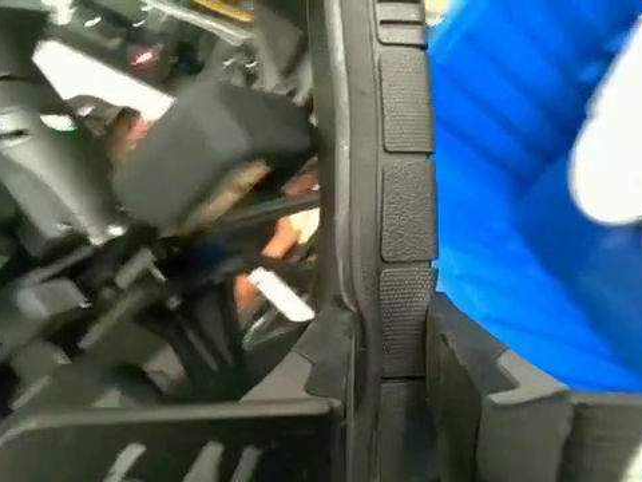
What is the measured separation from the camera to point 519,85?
0.36 m

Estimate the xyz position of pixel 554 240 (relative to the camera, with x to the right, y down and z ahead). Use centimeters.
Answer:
(22.1, -0.1, 39.8)

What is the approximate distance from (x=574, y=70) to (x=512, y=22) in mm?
84

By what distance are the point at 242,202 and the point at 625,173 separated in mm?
301

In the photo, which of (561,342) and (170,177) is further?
(561,342)

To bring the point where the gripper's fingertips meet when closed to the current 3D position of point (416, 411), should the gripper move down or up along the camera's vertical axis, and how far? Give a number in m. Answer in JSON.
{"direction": "down", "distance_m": 0.020}

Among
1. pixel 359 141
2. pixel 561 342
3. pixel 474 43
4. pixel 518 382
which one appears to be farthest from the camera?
pixel 474 43

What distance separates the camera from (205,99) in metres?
0.10

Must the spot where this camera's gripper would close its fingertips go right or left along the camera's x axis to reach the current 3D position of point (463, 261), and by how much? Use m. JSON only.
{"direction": "right", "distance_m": 0.072}

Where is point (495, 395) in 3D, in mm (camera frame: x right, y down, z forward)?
(25, 22, 60)

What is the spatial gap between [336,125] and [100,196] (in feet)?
0.23

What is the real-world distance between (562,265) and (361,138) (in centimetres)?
35.5

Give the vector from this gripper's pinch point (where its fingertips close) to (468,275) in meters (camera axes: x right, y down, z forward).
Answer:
(0.072, 0.002, 0.149)

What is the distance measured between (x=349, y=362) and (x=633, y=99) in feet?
1.04

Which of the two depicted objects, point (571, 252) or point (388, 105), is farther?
point (571, 252)

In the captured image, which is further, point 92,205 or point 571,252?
point 571,252

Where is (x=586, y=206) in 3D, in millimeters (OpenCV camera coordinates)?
(210, -27, 330)

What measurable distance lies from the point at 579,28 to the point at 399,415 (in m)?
0.37

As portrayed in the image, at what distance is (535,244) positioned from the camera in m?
0.41

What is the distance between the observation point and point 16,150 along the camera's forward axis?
12.1 cm

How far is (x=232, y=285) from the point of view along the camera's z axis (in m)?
0.14

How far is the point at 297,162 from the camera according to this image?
0.13 meters

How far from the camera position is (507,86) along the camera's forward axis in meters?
0.36

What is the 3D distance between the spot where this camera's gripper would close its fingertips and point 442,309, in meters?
0.02

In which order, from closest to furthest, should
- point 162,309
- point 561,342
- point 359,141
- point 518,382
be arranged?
point 518,382
point 359,141
point 162,309
point 561,342

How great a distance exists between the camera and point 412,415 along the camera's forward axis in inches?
3.86

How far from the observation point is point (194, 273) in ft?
0.45
